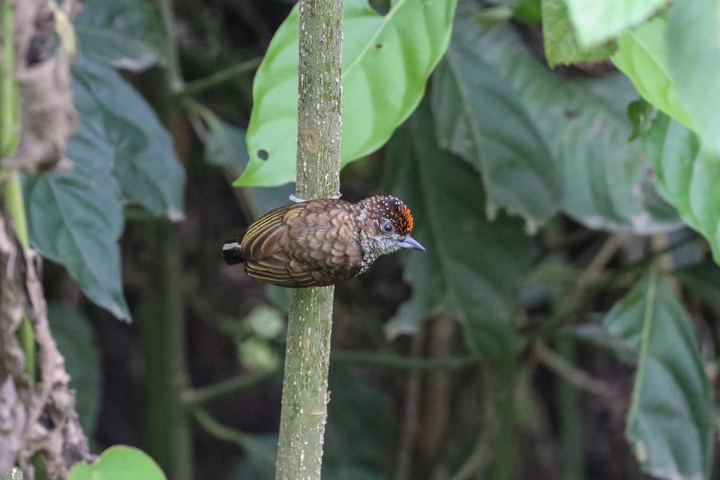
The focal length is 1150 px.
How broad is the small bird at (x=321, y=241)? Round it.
3 cm
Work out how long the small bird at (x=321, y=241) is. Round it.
7 cm
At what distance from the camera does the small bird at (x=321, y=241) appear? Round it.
45 cm
